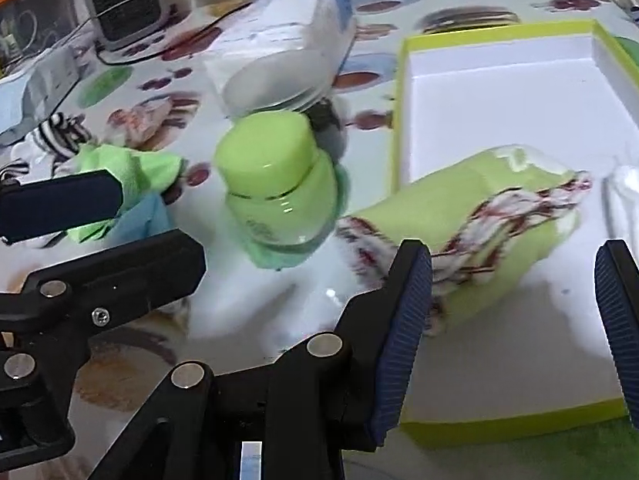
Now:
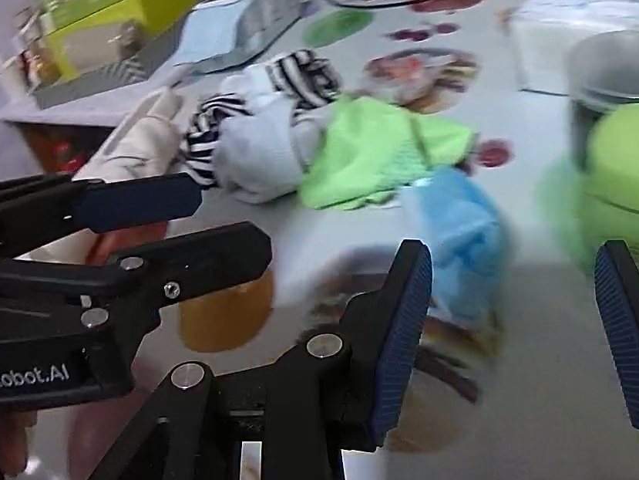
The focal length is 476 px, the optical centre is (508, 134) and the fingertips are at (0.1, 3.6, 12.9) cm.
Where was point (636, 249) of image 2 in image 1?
[268, 229]
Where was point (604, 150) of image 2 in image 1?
[221, 155]
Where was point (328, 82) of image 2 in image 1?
[79, 137]
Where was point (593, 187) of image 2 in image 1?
[229, 186]
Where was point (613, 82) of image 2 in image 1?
[266, 98]
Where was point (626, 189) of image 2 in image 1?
[240, 182]
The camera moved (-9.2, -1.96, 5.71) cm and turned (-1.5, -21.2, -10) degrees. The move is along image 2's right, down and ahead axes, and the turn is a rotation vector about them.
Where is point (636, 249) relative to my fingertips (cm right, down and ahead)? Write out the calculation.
Same point in image 1: (268, 229)
Lens distortion: too large to triangulate
Depth: about 18.1 cm
Right of the camera: about 5.1 cm
Down from the camera: about 4.6 cm
Offset = (right, down, depth) - fingertips = (5.1, 4.6, 18.1) - (0.1, 3.6, 12.9) = (5.0, 1.0, 5.2) cm
Between the fingers? no
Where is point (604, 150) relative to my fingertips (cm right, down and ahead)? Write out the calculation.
Same point in image 1: (221, 155)
Lens distortion: too large to triangulate
Depth: about 17.8 cm
Right of the camera = (x - centre x) * depth / focal length = (604 - 508) * 17.8 / 476 = 3.6 cm
Down from the camera = (y - centre y) * depth / focal length = (150 - 134) * 17.8 / 476 = 0.6 cm
Offset = (right, down, depth) - fingertips = (3.6, 0.6, 17.8) - (0.1, 3.6, 12.9) = (3.5, -3.0, 4.9) cm
Between the fingers? no
